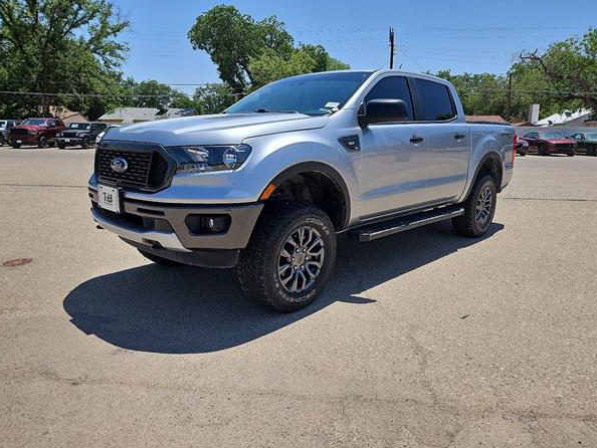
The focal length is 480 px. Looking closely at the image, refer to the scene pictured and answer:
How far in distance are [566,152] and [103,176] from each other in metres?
29.2

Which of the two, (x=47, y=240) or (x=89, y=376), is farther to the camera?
(x=47, y=240)

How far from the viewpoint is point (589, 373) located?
2.96 meters

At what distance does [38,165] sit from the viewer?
53.3 feet

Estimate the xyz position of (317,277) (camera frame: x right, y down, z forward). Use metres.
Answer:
(0.15, 0.44, 3.98)

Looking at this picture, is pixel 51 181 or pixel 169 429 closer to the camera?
pixel 169 429

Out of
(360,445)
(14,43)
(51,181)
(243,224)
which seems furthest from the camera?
(14,43)

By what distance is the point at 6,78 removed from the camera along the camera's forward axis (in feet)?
139

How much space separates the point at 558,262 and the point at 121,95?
5030cm

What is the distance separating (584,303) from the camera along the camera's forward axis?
4.08 meters

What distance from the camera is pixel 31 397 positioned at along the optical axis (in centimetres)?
268

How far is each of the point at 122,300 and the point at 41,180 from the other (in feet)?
30.7

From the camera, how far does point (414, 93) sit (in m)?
5.21

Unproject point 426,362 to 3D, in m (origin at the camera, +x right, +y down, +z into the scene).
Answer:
(0.82, 0.88, 3.10)

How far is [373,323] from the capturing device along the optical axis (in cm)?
366

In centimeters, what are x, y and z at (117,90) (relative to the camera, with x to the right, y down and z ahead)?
(-1831, -1345, 4845)

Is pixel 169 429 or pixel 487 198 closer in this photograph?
pixel 169 429

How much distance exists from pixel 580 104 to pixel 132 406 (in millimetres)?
57182

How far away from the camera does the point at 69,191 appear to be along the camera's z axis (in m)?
10.1

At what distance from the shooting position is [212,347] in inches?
129

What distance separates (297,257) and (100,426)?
185 centimetres

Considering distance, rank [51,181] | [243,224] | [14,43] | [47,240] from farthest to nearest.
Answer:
[14,43] → [51,181] → [47,240] → [243,224]

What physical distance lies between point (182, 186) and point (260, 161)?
0.57m
